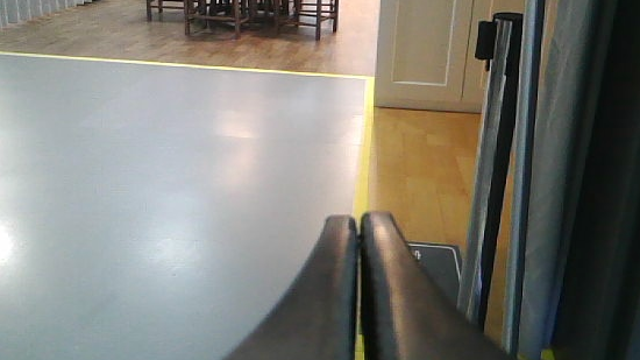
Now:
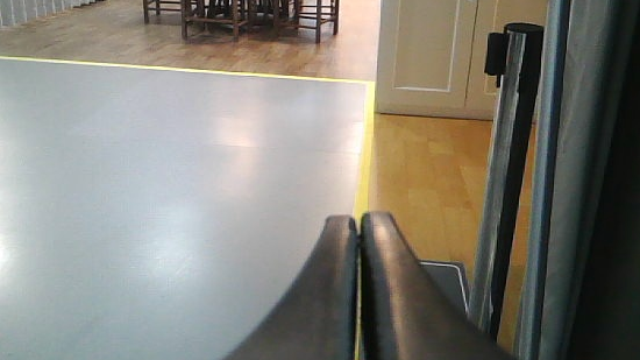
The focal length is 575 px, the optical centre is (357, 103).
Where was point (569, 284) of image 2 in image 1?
[555, 258]
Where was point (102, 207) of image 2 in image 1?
[113, 195]
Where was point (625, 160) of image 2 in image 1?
[605, 139]
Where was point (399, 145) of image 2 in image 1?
[398, 137]
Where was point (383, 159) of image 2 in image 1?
[382, 150]
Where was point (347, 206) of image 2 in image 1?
[347, 194]
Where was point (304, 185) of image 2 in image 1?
[306, 175]
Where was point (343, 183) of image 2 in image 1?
[344, 173]
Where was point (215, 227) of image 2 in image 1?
[222, 213]
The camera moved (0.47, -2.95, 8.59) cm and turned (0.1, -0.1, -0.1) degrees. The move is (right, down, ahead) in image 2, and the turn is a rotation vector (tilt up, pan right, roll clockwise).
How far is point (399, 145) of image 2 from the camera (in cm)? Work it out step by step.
Match in image 1: (398, 137)
Lens distortion: small
Without the rotation = (398, 137) rotated by (-0.1, 0.1, 0.1) degrees = (399, 138)
Shift in y = 138 - 145 = -7 px, too small to triangulate
Estimated depth ≈ 271.1 cm
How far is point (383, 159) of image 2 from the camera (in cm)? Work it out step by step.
Match in image 1: (382, 150)
Lens distortion: small
Without the rotation = (382, 150) rotated by (-0.1, 0.1, 0.1) degrees = (383, 151)
Shift in y = 151 - 159 = -8 px, too small to triangulate
Estimated depth ≈ 256.5 cm
